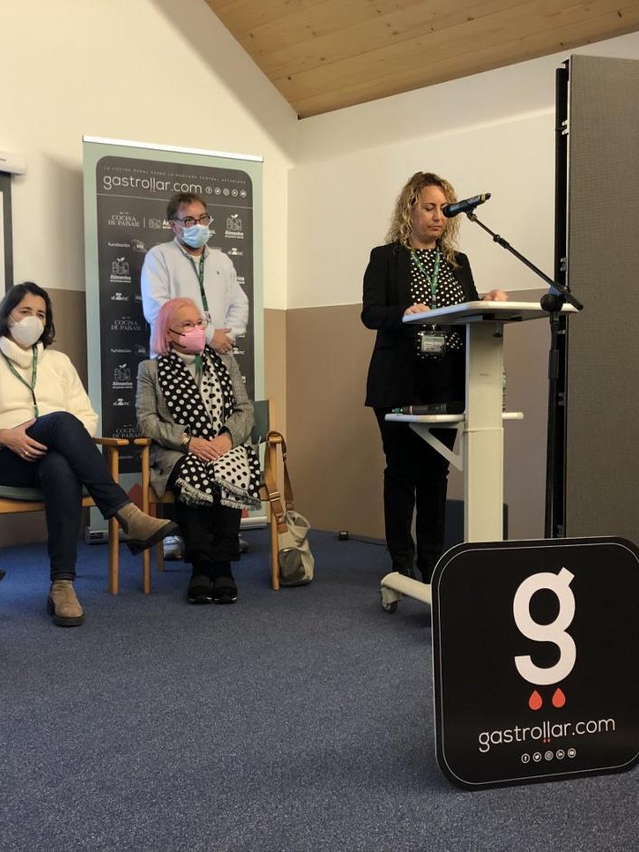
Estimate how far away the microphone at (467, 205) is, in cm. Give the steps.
Edges: (443, 213), (490, 198)
Real size across the view: about 12.4 cm
Apparent size = sqrt((490 - 443)^2 + (213 - 198)^2) = 49 px
Focal length: about 850 px
Depth = focal length * real size / apparent size = 850 * 12.4 / 49 = 215.1 cm
